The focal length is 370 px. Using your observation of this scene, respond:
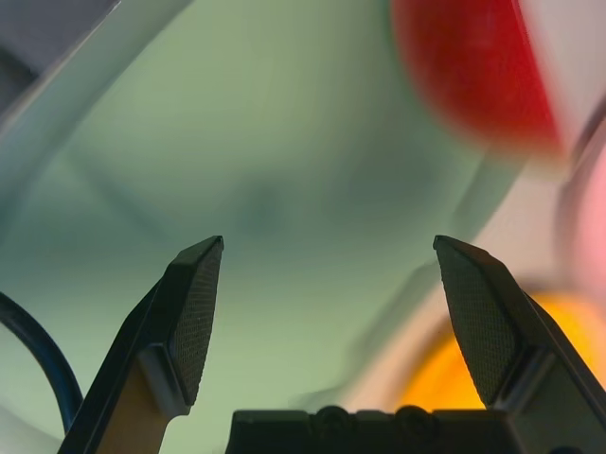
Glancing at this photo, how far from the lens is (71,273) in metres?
0.175

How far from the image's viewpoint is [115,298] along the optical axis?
183 mm

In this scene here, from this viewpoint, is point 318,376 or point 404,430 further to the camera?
point 318,376

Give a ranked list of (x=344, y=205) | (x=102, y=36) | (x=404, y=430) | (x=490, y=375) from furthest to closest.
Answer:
(x=344, y=205) > (x=102, y=36) > (x=490, y=375) > (x=404, y=430)

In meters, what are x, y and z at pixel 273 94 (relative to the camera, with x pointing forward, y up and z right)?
(0.180, 0.064, -0.012)

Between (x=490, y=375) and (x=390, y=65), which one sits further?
(x=390, y=65)

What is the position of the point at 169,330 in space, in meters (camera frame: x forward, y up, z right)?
(0.082, -0.023, -0.029)

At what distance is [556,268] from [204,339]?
26.3 centimetres

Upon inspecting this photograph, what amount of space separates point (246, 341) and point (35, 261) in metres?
0.111

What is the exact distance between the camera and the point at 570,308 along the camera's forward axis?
0.273 metres

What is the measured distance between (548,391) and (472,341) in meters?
0.025

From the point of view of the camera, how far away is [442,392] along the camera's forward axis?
23.7cm

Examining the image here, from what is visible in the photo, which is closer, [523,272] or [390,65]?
[390,65]

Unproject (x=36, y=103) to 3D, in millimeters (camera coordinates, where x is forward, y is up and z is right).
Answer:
(156, 52, -110)

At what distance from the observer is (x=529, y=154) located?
23.2 cm

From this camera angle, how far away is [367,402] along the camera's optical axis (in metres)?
0.241

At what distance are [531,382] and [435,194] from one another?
15.2 centimetres

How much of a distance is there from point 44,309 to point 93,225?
4.7cm

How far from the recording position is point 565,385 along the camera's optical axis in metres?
0.070

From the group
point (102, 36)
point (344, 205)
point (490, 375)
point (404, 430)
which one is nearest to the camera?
point (404, 430)

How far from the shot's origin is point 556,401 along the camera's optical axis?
7.3 centimetres

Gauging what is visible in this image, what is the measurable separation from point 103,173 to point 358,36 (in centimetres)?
13.9

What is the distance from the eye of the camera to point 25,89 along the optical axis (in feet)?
0.501
